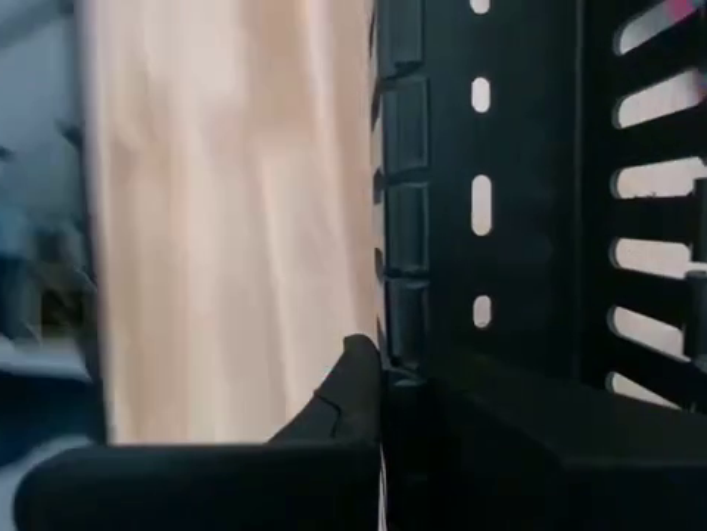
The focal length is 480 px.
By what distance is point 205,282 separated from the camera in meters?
0.300

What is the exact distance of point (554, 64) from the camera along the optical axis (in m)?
0.133

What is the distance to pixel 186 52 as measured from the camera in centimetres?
32.5

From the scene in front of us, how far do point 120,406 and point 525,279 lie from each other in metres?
0.291

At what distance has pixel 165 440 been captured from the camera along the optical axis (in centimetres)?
29.9

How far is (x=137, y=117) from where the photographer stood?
0.336m

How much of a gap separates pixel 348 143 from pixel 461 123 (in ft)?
0.500

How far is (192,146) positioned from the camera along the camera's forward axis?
1.032ft

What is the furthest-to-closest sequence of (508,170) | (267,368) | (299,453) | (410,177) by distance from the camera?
1. (267,368)
2. (508,170)
3. (410,177)
4. (299,453)

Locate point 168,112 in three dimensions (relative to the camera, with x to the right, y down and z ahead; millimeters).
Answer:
(-129, -106, 326)

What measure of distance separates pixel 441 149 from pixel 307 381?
17.8cm

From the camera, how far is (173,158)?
320mm

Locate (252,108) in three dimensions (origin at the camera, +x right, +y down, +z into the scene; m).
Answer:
(-0.065, -0.100, 0.300)

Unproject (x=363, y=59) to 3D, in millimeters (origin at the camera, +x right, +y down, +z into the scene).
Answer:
(5, -118, 274)

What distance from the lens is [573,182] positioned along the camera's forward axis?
0.134 metres

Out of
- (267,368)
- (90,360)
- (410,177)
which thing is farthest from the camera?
(90,360)

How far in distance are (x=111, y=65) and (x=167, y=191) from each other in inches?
4.73

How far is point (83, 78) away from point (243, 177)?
181 millimetres

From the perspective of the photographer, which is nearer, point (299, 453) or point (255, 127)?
point (299, 453)

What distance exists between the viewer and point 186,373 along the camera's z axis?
0.979 feet

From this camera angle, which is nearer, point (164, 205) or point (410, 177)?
point (410, 177)

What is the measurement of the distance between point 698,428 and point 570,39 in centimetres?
11.7

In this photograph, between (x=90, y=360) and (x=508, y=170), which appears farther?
(x=90, y=360)
